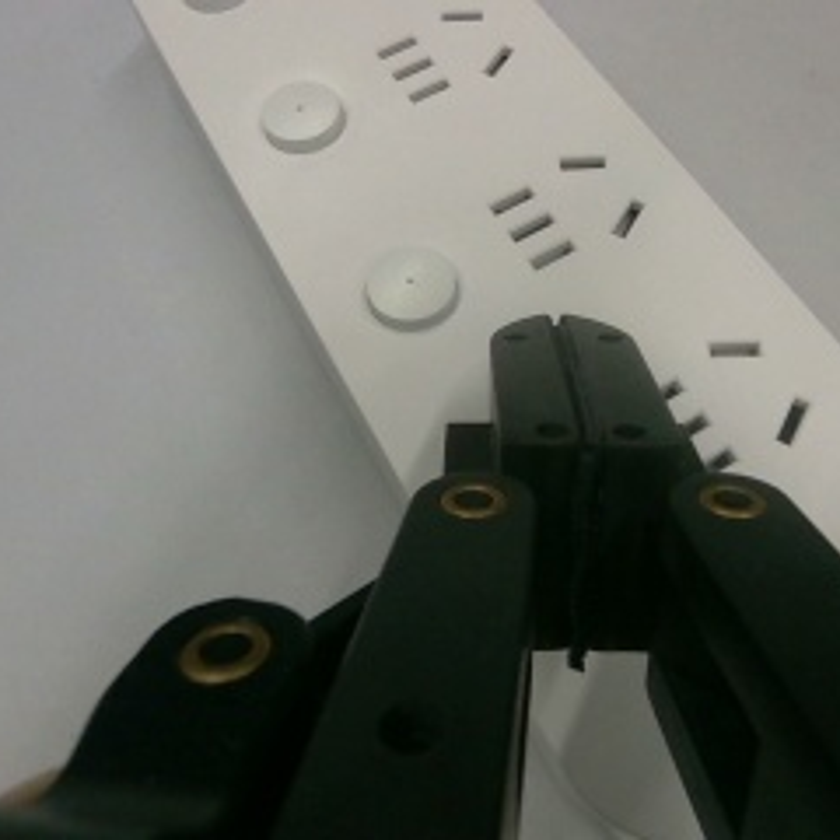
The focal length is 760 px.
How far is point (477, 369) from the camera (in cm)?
11.3
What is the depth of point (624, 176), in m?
0.127
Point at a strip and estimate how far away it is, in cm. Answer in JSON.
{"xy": [460, 194], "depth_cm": 12.7}
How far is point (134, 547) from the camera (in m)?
0.137
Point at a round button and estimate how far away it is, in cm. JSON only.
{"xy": [414, 288], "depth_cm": 11.9}
